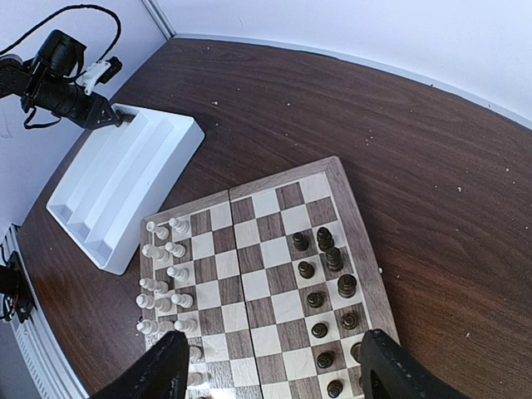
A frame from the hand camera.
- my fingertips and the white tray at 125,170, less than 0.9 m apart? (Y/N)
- Y
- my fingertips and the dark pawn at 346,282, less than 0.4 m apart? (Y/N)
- Y
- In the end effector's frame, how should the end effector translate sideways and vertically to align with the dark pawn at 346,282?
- right 0.070 m / down 0.089 m
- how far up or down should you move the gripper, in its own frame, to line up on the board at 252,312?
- down 0.136 m
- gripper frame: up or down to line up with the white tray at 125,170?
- down
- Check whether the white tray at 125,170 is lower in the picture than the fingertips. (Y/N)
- N
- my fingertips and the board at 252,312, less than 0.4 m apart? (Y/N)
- Y
